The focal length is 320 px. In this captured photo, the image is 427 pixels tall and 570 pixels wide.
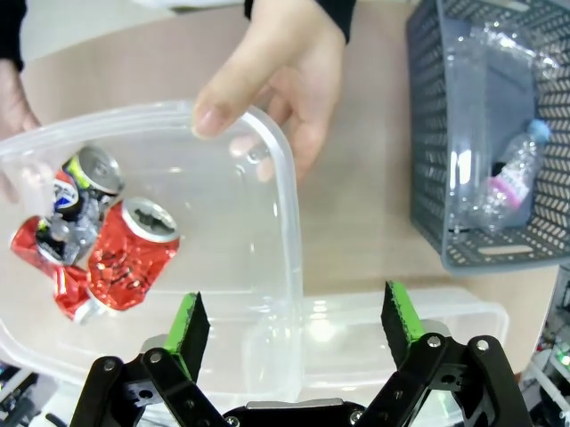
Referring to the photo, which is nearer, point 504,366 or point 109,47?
point 504,366

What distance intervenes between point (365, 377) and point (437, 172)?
0.335 m

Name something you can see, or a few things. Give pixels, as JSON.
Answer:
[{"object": "dark grey mesh basket", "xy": [427, 133]}]

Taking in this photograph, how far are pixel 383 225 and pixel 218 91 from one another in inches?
11.91

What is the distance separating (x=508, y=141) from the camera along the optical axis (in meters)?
0.360

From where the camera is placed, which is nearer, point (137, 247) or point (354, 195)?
point (137, 247)

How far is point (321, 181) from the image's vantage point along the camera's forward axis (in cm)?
38.5

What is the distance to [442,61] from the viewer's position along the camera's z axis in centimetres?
24.6

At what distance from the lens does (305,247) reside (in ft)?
1.331

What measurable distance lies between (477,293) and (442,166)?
0.250 meters

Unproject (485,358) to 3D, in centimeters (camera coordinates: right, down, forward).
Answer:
(6.6, 4.5, 8.5)

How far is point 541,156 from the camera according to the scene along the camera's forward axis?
1.047ft

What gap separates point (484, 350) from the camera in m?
0.089

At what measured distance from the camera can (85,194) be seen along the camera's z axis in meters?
0.221

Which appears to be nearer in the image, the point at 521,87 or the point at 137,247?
the point at 137,247

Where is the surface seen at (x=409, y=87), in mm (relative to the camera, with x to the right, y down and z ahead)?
(152, -163, 355)

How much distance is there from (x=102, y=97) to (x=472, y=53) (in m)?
0.500

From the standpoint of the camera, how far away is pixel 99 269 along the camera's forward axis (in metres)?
0.240
